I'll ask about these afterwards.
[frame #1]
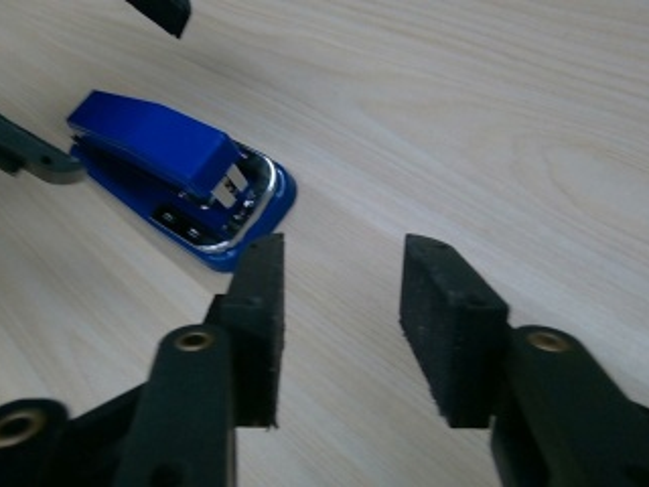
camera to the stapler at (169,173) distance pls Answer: I'd estimate 16.1 centimeters.
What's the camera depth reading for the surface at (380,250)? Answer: 19.0 centimeters.
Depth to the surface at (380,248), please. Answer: Roughly 19.0 centimeters from the viewpoint.
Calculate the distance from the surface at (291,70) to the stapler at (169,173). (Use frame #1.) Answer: Close to 11.8 centimeters.
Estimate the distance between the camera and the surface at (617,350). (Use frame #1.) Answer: Close to 15.7 centimeters.
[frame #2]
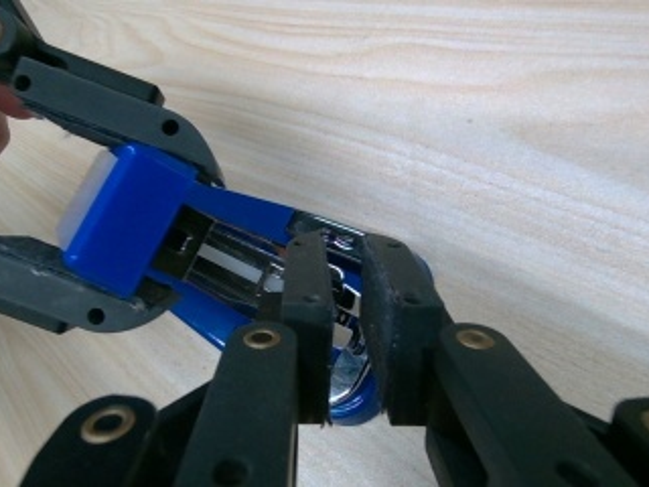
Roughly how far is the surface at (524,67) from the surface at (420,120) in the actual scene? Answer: That's roughly 3.7 centimeters.
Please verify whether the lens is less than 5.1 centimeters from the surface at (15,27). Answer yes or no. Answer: No.
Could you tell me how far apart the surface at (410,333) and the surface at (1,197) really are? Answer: It comes to 31.1 centimeters.
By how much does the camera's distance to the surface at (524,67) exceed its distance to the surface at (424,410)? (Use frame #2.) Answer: Close to 8.0 centimeters.
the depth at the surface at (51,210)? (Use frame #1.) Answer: Estimated at 24.1 centimeters.
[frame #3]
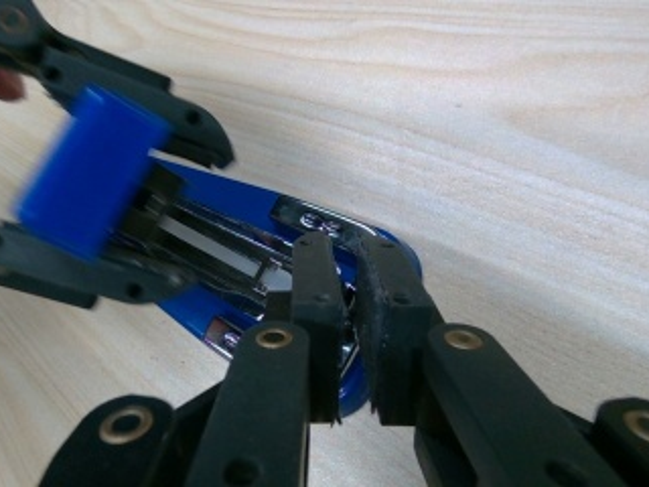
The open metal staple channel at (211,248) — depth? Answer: Approximately 14.0 centimeters.
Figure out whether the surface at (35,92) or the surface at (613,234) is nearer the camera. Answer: The surface at (613,234) is nearer the lens.
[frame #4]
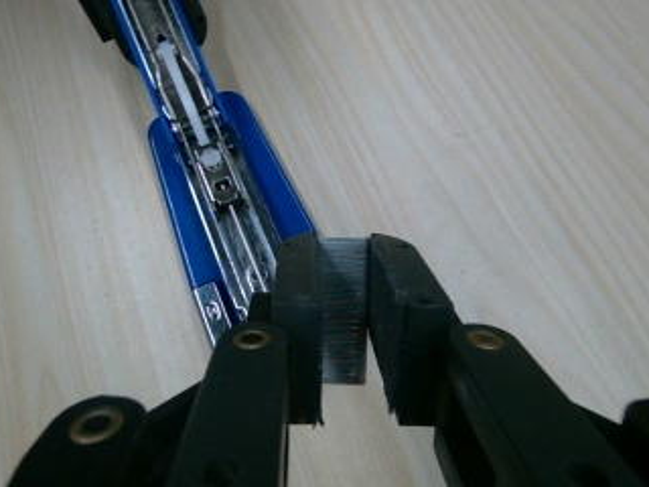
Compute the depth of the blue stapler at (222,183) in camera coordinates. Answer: Depth: 17.0 centimeters.
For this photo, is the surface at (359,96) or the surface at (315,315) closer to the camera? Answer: The surface at (315,315).
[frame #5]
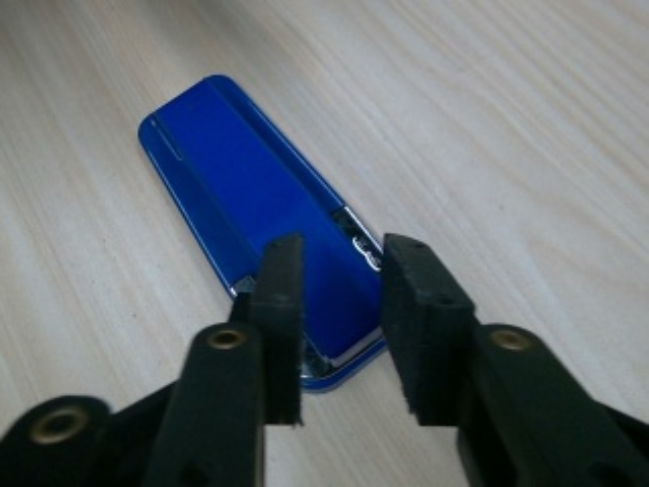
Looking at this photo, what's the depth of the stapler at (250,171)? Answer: It's 17.2 centimeters away.
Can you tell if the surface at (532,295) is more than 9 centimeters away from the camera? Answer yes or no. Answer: Yes.
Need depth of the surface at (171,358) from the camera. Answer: Looks like 16.7 centimeters.
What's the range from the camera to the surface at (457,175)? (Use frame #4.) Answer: Its depth is about 20.4 centimeters.
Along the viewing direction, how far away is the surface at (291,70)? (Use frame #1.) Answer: Close to 24.6 centimeters.
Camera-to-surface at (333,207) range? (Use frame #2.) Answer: Estimated at 16.4 centimeters.
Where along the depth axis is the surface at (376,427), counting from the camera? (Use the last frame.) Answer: The depth is 15.9 centimeters.
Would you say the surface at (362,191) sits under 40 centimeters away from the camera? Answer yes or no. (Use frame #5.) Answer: Yes.
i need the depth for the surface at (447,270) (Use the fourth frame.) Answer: I'd estimate 19.1 centimeters.
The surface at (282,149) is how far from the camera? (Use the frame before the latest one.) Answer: Around 20.7 centimeters.
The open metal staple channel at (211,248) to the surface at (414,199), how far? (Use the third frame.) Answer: About 6.7 centimeters, straight-line.
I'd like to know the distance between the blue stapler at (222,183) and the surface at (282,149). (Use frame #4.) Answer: Roughly 4.7 centimeters in a straight line.
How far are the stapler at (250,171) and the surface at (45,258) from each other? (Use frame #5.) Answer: About 9.5 centimeters, straight-line.
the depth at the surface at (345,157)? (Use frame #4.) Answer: Maybe 20.6 centimeters.
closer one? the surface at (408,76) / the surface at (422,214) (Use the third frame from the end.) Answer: Going with the surface at (422,214).
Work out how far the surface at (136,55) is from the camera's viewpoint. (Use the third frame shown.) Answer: Approximately 23.8 centimeters.
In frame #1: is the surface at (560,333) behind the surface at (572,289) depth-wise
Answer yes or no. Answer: No.
